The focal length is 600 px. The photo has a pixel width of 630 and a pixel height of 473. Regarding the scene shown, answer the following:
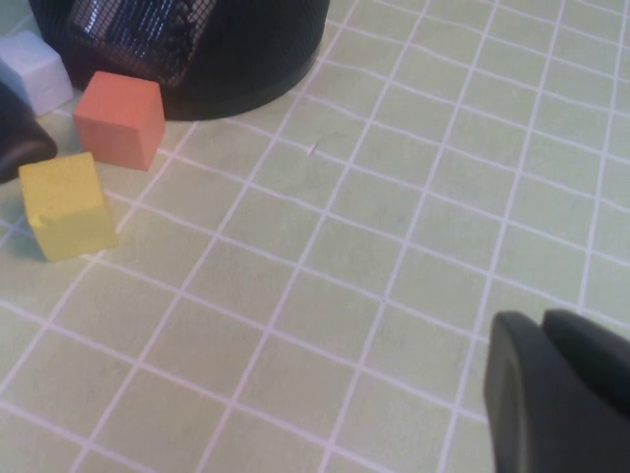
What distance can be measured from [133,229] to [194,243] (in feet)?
0.109

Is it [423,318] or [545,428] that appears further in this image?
[423,318]

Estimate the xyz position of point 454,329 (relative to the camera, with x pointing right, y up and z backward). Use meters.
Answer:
(0.071, -0.041, -0.300)

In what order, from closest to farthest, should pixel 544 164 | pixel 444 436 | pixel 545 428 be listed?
pixel 545 428
pixel 444 436
pixel 544 164

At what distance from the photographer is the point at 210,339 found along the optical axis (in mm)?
285

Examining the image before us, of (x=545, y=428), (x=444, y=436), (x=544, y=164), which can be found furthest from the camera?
(x=544, y=164)

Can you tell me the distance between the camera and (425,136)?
374 millimetres

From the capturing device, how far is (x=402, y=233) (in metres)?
0.331

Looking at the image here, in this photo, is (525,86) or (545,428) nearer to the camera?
(545,428)

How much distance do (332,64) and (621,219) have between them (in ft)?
0.671

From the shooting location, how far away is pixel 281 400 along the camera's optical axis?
0.272 m

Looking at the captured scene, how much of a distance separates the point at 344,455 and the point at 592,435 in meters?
0.199

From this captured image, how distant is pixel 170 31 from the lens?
336 millimetres

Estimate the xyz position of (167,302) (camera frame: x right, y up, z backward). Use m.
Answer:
(-0.072, -0.026, -0.294)

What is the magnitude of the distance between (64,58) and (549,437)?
0.352m

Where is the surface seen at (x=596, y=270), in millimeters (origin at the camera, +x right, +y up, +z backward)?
(154, -12, -328)

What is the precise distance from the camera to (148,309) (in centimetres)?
29.1

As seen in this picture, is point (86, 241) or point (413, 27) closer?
point (86, 241)

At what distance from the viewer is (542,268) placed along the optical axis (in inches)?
12.83

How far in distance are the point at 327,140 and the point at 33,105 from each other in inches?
6.69

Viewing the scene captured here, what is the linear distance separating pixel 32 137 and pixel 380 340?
0.214m

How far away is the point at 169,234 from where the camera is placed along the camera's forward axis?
317 mm

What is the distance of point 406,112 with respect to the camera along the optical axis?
1.260 feet
